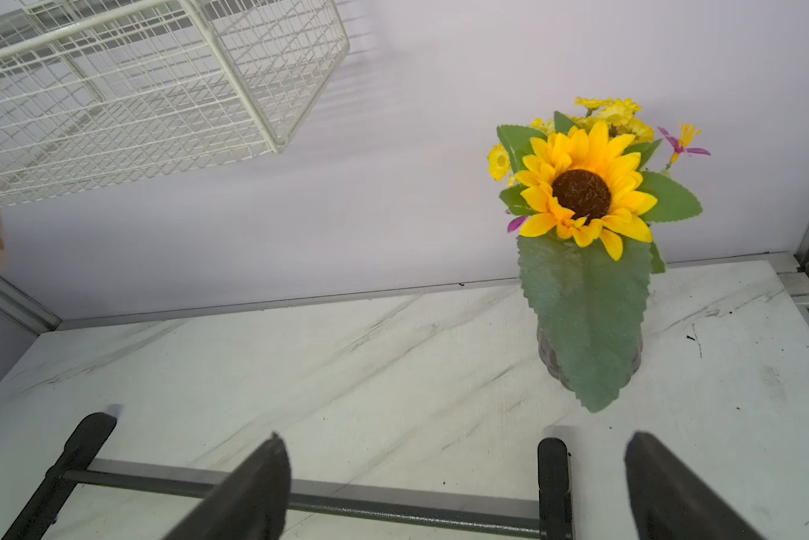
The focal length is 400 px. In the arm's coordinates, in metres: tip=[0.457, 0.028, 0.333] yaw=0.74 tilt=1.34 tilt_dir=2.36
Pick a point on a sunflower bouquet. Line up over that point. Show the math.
Sunflower bouquet: pixel (585, 200)
Going straight down, the gripper lands: below the picture
Error right in the picture ≈ 0.065 m
Error up in the picture ≈ 0.150 m
Picture right, in the arm's axes = (cos(yaw), sin(yaw)) = (cos(0.74), sin(0.74)) = (0.738, 0.674)
Picture up, in the arm's axes = (-sin(yaw), cos(yaw)) = (-0.674, 0.738)
Move = error right × picture right + error up × picture up = 0.065 × (0.738, 0.674) + 0.150 × (-0.674, 0.738) = (-0.053, 0.155) m
New position = tip + move = (0.457, 0.028) + (-0.053, 0.155) = (0.404, 0.183) m
Length of the move = √((-0.053)² + 0.155²) = 0.164 m
Lined up before the move (within 0.02 m)? 0.164 ≥ 0.02, so no
